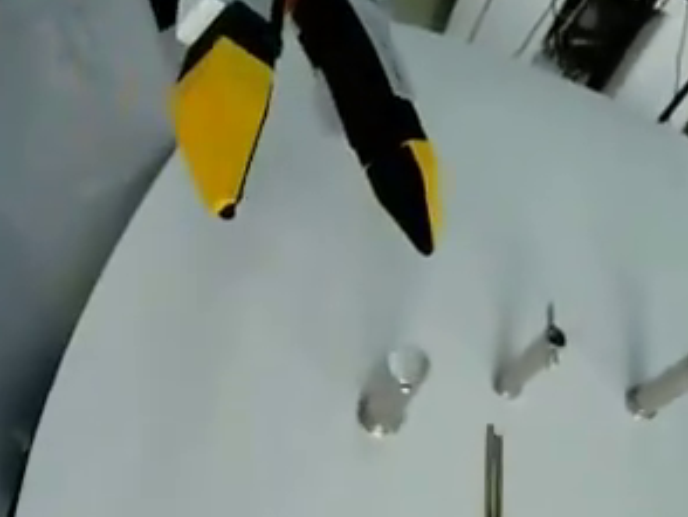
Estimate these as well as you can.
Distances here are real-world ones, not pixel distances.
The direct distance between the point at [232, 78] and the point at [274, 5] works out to 2.0 in.
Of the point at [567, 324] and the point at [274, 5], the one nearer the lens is the point at [274, 5].
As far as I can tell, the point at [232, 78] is 4.8 in from the camera.
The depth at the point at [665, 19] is 61.0 in.
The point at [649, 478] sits 9.7 in from the camera.
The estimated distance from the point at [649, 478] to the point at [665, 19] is 80.3 in.
